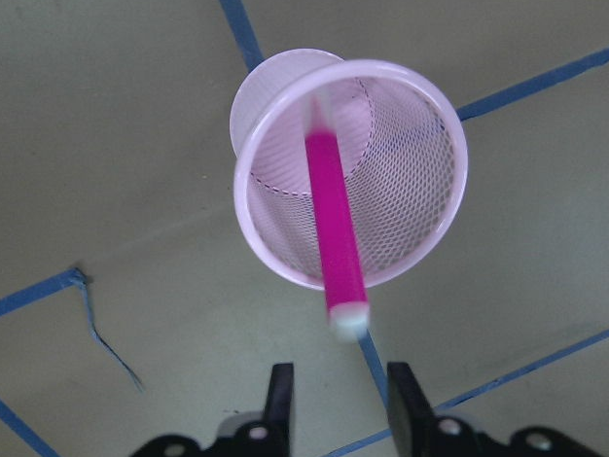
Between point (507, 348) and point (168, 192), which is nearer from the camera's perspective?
point (168, 192)

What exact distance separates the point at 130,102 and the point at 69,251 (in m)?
0.094

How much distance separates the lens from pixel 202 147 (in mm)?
247

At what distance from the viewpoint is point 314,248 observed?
20.8cm

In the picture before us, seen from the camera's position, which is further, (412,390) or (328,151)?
(328,151)

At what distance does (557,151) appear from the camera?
0.973 feet

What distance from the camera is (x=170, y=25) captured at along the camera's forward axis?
218mm

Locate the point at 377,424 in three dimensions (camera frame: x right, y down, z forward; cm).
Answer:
(6.2, 16.5, 38.0)

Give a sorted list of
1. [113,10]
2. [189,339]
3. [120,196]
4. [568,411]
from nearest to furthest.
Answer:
[113,10], [120,196], [189,339], [568,411]

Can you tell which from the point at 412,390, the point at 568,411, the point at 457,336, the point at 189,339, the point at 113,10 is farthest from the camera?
the point at 568,411

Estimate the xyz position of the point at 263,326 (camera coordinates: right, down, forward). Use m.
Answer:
(-0.028, 0.067, 0.310)

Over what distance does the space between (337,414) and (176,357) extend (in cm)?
14.1

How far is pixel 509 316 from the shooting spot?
1.167 ft

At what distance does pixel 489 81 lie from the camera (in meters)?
0.265

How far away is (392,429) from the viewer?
15.1 cm

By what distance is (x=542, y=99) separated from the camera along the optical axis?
0.277 metres

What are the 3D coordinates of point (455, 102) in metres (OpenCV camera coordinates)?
(0.089, -0.074, 0.266)

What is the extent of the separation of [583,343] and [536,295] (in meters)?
0.086

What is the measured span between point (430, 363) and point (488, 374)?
0.203 feet

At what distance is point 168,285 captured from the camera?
0.281 metres

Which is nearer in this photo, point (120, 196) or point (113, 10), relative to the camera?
point (113, 10)

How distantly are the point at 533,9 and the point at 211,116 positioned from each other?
0.620 feet

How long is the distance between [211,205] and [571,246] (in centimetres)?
26.5
